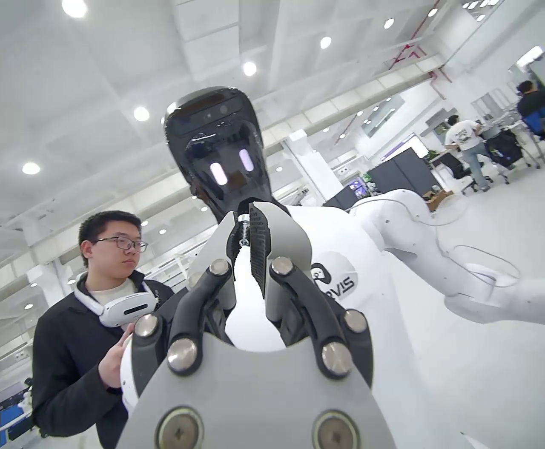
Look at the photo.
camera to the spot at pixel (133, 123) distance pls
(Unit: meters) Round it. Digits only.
3.84

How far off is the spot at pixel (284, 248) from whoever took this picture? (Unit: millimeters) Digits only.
96

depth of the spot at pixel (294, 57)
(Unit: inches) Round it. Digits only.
164

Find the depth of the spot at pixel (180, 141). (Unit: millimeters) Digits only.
300

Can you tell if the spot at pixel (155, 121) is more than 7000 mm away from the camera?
No

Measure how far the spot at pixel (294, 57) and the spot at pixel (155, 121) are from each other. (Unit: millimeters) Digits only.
3212

